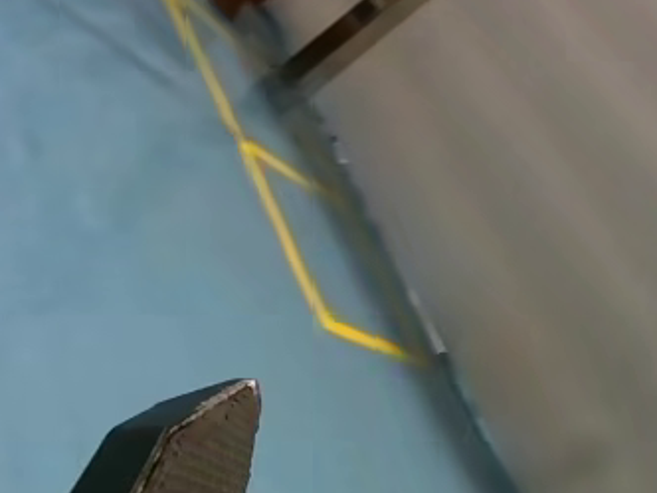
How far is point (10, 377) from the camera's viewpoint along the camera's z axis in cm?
23.0

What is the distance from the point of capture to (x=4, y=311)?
24.6 cm

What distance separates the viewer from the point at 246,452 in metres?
0.102

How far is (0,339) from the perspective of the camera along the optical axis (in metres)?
0.236

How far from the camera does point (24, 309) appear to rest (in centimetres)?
25.4

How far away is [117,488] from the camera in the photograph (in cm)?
7.2
